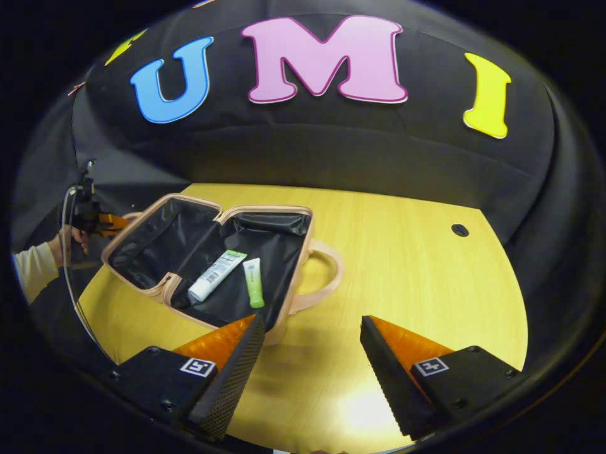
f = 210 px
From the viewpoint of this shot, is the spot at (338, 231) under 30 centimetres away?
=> no
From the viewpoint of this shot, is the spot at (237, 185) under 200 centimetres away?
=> yes
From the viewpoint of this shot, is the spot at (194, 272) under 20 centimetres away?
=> no
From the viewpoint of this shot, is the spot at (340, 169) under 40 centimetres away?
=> no
